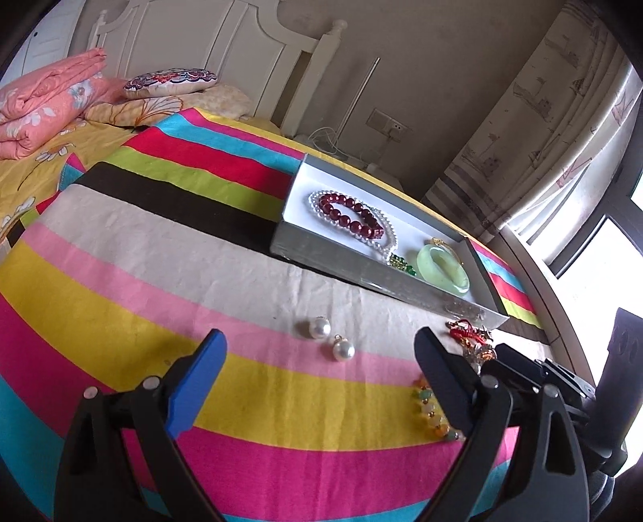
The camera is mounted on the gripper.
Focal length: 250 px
1. Next: the point at (230, 407) or the point at (138, 141), which is closer to the camera?
point at (230, 407)
2. Need the farther of the point at (226, 301) and the point at (508, 147) from the camera.
point at (508, 147)
3. Estimate depth: the point at (279, 290). (Unit: millimetres) No need to be exact.
171
4. Say whether the point at (352, 355) is located less than 210 millimeters from the camera that shot this.
yes
5. Depth to the point at (213, 306), please. (Unit: millimetres) No need to be exact.
140
6. How much is the distance from the point at (213, 306) to the point at (279, 290), in millimetres? No need to be exact.
49
